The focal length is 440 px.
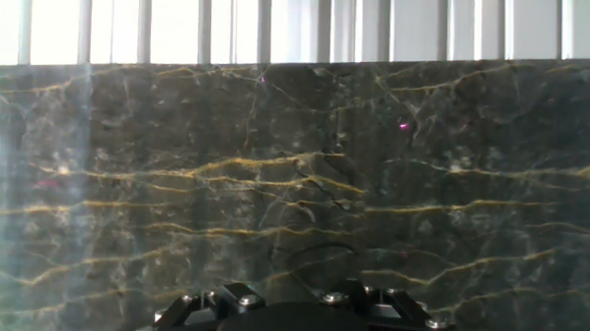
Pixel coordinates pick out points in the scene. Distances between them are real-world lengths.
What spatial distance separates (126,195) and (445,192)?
0.211 m

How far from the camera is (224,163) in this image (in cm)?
29.7

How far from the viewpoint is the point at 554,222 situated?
29.4 centimetres

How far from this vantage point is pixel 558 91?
297 millimetres

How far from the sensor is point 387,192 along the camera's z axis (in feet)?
0.968

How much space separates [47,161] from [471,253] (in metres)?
0.286

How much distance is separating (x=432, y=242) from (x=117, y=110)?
0.741ft

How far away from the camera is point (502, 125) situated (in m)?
0.296

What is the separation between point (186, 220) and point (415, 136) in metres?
0.162

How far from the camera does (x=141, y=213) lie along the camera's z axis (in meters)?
0.296

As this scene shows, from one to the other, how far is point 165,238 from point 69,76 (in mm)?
125

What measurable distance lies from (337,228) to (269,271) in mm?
53

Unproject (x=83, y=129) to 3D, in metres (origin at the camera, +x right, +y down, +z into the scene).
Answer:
(-0.140, -0.024, 0.298)

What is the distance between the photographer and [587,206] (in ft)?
0.967

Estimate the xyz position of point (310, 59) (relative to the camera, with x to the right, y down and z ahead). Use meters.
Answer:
(0.010, -0.072, 0.300)

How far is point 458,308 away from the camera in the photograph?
0.293 meters

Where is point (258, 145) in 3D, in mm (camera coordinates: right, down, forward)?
(-24, -13, 297)

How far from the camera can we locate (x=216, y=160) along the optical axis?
0.973 ft
